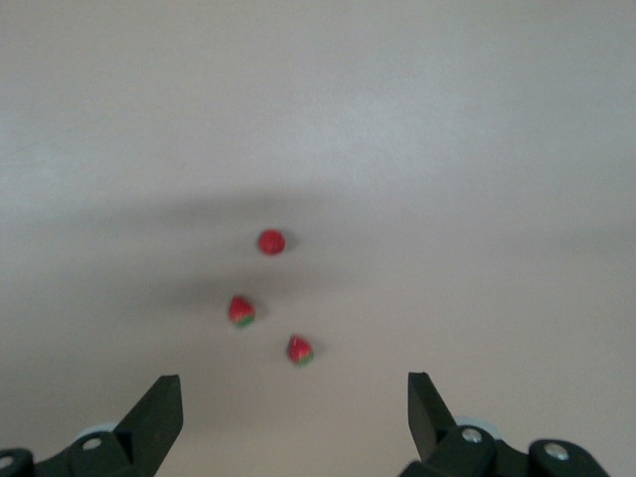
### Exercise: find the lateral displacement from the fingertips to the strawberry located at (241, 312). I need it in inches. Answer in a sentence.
I'd say 3.3 inches to the left.

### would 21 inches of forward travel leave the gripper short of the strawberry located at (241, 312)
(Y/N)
N

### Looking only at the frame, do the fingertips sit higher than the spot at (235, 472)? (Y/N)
Y.

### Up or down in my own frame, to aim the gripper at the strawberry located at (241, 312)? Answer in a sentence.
Move the gripper down.

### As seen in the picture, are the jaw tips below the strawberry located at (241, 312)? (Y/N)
Y.

